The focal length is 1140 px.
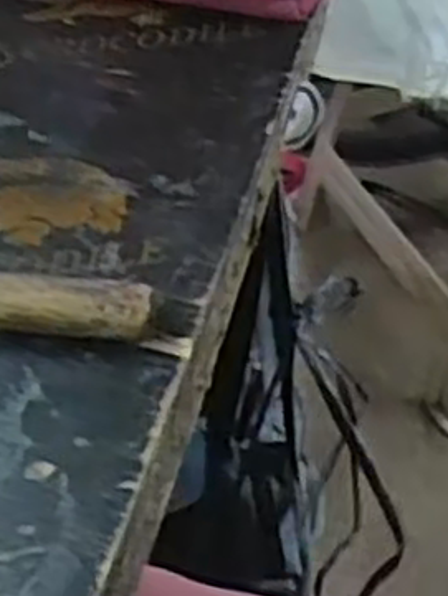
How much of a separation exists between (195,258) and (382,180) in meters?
1.141

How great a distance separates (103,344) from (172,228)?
71 millimetres

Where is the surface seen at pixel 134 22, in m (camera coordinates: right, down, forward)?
(-0.046, -0.143, 0.581)

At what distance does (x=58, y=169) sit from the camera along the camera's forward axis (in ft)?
1.654

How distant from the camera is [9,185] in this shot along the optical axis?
1.624 ft

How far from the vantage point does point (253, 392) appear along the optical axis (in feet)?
3.062

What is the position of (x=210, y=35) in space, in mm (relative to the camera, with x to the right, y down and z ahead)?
(-7, -134, 574)

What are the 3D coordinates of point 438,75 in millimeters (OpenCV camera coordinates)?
(188, -197, 1011)

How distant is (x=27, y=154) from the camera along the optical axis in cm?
50.9

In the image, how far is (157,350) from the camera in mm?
440

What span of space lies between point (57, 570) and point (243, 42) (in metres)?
0.299

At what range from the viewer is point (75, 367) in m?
0.433

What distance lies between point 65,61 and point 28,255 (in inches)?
5.26

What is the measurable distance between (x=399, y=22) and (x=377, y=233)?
33.2 cm

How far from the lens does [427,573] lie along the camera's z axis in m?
1.195

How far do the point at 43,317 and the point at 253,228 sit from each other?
15.0 cm

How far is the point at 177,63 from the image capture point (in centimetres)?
56.3

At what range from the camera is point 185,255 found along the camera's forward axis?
47.2 centimetres
